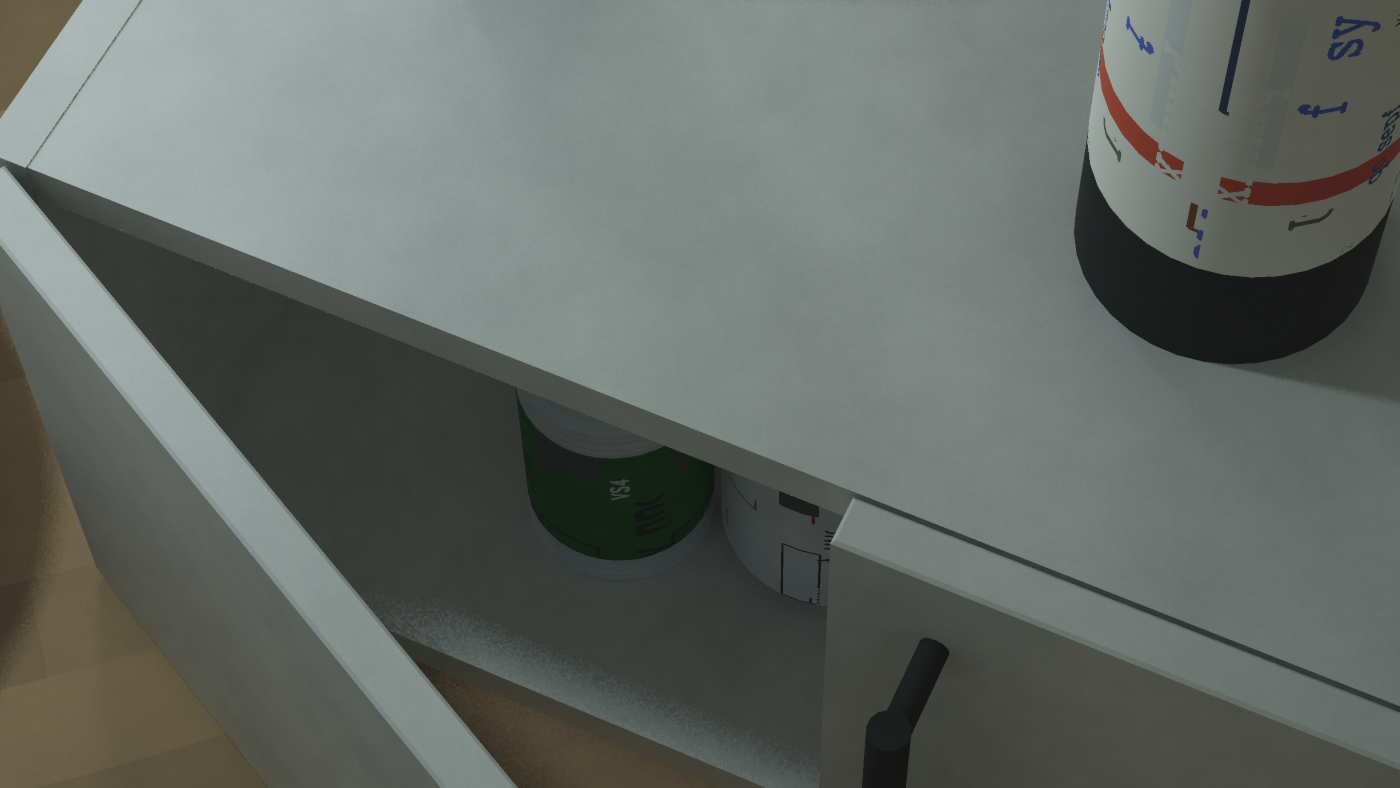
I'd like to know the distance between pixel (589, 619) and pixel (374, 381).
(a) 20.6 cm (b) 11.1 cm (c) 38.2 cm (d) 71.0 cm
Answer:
(b)
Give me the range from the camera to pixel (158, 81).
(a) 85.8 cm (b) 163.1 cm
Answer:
(a)
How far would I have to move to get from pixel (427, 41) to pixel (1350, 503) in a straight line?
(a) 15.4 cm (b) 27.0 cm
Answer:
(b)
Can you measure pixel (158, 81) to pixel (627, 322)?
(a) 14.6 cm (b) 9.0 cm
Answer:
(a)
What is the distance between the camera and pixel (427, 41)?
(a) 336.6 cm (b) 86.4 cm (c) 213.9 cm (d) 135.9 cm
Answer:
(b)
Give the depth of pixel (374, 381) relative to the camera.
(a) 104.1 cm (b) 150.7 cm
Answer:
(a)
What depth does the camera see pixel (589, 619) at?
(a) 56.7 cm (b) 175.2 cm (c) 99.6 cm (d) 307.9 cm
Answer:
(c)
